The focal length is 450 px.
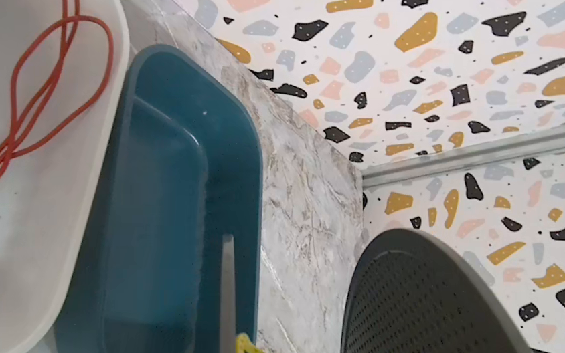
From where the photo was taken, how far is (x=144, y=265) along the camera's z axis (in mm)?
361

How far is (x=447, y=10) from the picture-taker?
0.53 m

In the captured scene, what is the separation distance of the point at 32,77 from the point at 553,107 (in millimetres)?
702

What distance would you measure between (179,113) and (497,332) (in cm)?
34.8

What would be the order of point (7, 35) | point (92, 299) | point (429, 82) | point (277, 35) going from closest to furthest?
point (92, 299)
point (7, 35)
point (277, 35)
point (429, 82)

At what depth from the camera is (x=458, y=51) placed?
0.59 metres

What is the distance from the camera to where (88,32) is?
303 mm

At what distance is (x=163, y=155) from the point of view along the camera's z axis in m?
0.40

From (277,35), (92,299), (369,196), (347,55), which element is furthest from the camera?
(369,196)

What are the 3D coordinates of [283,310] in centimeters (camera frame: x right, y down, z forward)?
(-0.2, 15.6, 54.2)

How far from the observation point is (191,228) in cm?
41.9

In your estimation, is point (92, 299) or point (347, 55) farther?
point (347, 55)

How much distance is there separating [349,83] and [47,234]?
1.582 feet

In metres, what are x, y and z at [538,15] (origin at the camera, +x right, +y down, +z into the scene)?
(0.276, -0.161, 0.542)

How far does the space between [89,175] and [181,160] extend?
16.7 cm

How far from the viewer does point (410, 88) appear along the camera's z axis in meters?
0.66

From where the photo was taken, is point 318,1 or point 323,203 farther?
point 323,203

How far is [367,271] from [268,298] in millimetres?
346

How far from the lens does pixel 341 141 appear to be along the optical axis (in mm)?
800

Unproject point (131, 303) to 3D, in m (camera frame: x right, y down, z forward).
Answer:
(-0.121, 0.096, 0.341)

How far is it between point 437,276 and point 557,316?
713mm

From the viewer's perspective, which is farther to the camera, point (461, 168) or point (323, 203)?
point (461, 168)

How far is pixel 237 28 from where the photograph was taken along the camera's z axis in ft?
1.78
